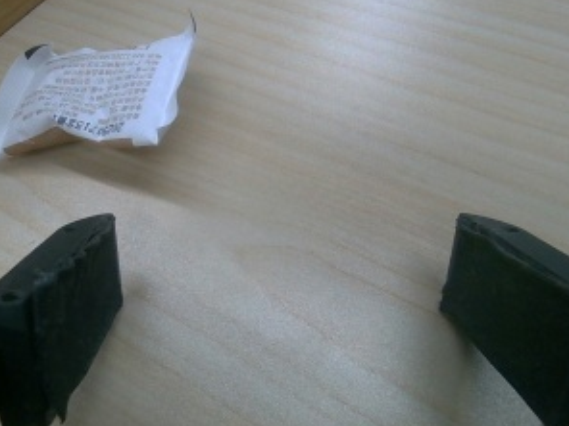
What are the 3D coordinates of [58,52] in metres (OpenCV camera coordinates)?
(-0.080, -0.057, 0.139)

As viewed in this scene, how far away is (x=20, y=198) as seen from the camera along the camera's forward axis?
0.112 metres

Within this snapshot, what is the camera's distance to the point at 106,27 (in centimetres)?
14.7

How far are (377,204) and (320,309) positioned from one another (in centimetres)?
3.5

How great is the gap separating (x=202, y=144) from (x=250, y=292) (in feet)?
0.159

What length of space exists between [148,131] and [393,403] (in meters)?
0.086

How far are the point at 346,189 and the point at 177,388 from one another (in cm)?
7.0

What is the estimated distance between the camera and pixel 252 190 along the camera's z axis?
0.393 ft

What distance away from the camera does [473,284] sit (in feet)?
0.278

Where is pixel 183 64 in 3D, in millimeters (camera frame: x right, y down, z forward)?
(-28, -42, 114)

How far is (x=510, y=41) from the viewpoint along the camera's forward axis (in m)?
0.159

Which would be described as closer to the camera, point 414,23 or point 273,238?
point 273,238

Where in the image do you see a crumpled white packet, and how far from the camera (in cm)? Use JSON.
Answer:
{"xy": [87, 96], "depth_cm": 11.1}

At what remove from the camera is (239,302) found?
10.4 cm

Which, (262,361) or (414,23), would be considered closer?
(262,361)

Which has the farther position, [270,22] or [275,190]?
[270,22]

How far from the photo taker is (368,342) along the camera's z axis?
10.3cm

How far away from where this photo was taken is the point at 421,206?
0.401 feet
